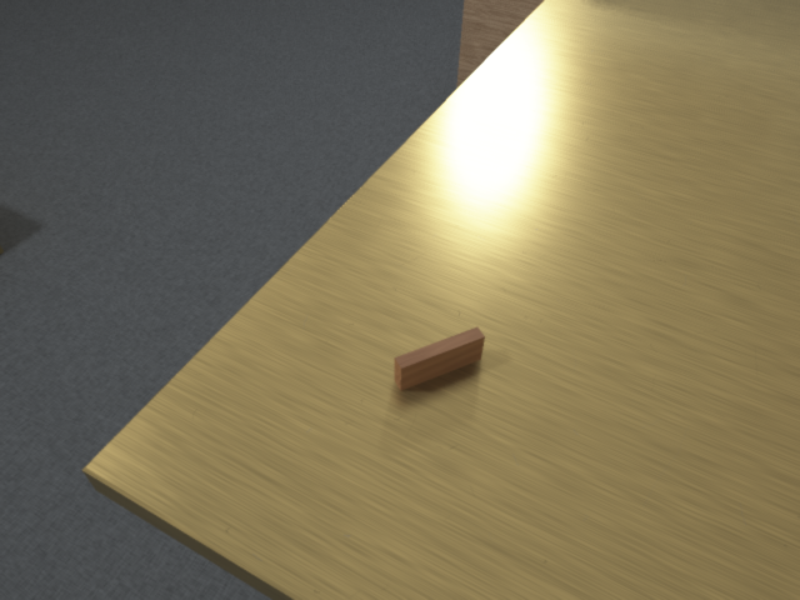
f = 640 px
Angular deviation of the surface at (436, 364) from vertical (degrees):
0
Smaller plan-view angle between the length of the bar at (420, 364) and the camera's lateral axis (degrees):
26
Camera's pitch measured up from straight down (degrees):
44
